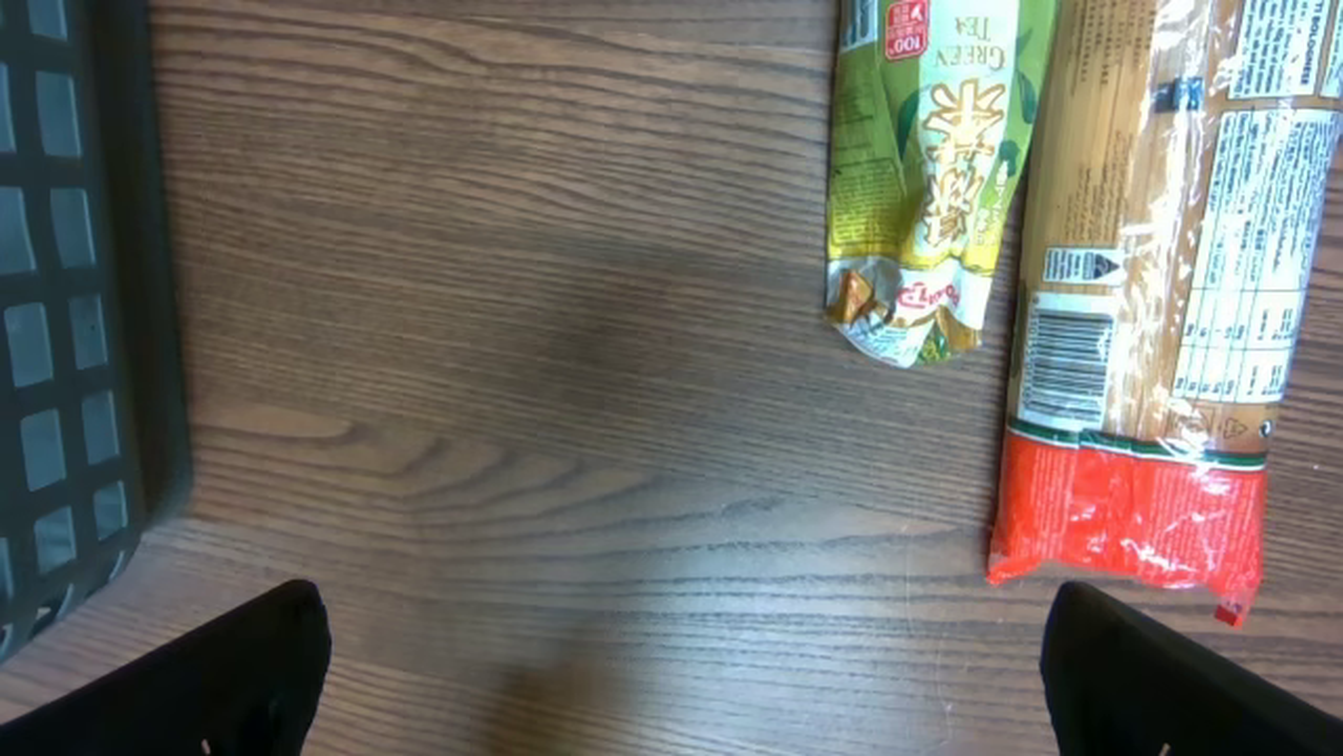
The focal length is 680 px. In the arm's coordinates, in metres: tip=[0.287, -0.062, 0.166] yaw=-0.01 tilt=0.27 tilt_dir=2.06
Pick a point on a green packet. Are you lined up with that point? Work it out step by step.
Green packet: at (945, 59)
Spot straight below the gripper: (731, 370)
Error right in the image ≈ 0.058 m
Error up in the image ≈ 0.101 m
Image right, in the arm's axes = (cos(yaw), sin(yaw)) = (cos(-0.01), sin(-0.01)) = (1.000, -0.010)
Image up, in the arm's axes = (-sin(yaw), cos(yaw)) = (0.010, 1.000)
Move = error right × image right + error up × image up = 0.058 × (1.000, -0.010) + 0.101 × (0.010, 1.000) = (0.059, 0.100) m
Target = tip + move = (0.287, -0.062) + (0.059, 0.100) = (0.346, 0.038) m
Distance to move = √(0.059² + 0.100²) = 0.116 m
Lined up (within 0.02 m)? 0.116 ≥ 0.02, so no
